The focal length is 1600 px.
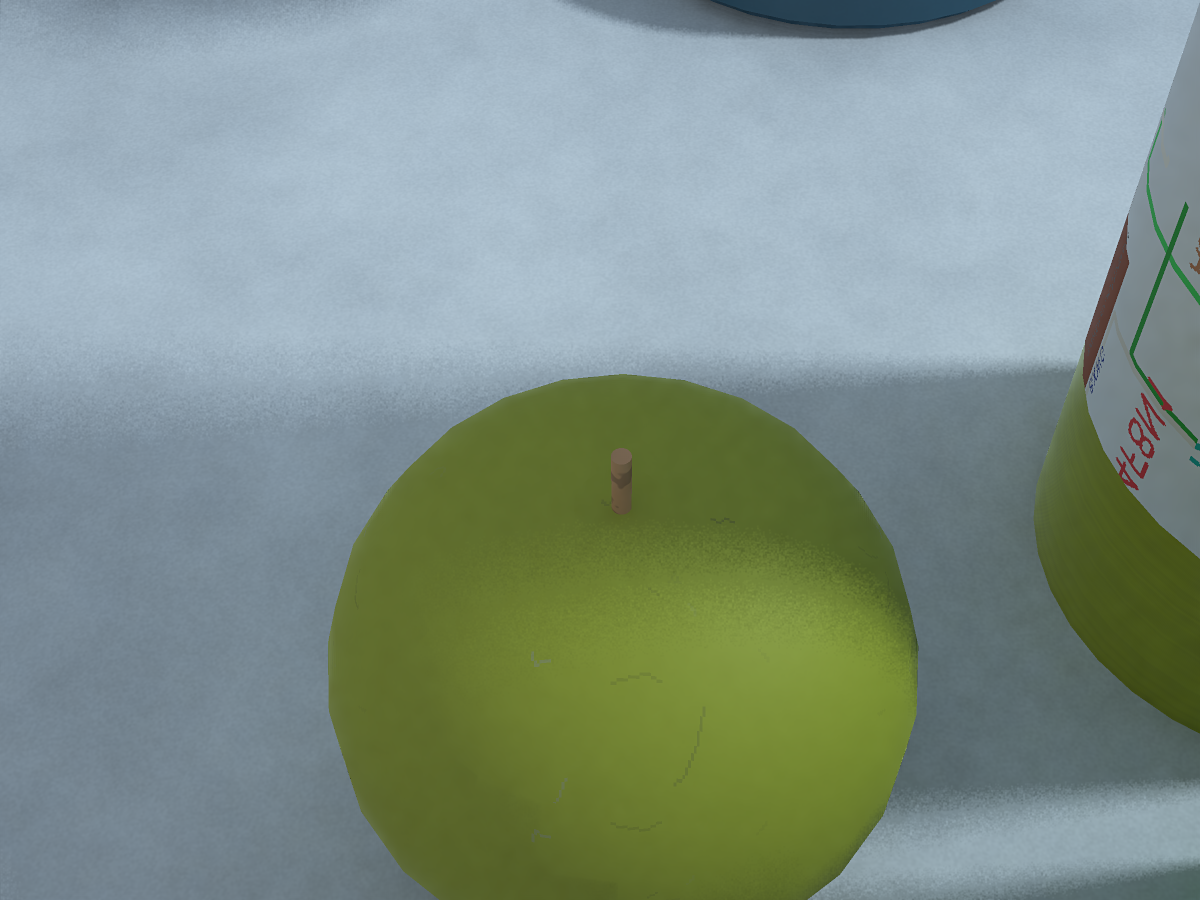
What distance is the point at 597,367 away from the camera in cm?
31.4

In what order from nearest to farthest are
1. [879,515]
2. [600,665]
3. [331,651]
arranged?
[600,665]
[331,651]
[879,515]

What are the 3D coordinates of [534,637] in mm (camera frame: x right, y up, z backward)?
(-8, -22, -191)

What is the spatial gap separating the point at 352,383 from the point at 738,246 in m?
0.085

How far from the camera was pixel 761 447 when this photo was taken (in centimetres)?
21.1

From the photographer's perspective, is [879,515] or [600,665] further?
[879,515]

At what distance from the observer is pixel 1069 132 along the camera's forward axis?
354 mm

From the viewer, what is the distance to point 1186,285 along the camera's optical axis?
8.47 inches

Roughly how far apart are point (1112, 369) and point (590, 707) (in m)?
0.104

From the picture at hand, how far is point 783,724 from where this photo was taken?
0.632 ft

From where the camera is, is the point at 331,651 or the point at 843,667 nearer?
the point at 843,667

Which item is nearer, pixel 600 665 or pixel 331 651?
pixel 600 665

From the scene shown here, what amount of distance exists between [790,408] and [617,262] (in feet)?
0.169

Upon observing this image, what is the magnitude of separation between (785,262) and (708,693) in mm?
159

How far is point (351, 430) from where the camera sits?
1.000 ft

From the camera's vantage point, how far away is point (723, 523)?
0.199 metres

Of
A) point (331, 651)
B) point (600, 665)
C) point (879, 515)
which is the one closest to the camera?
point (600, 665)

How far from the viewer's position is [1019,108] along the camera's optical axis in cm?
35.9

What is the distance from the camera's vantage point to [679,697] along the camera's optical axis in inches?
7.44

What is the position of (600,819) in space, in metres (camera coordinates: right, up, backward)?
(0.000, -0.044, -0.190)

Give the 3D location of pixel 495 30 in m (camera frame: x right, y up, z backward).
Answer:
(-0.025, 0.099, -0.379)

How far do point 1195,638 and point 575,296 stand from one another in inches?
5.44

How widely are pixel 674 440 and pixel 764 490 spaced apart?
0.044ft
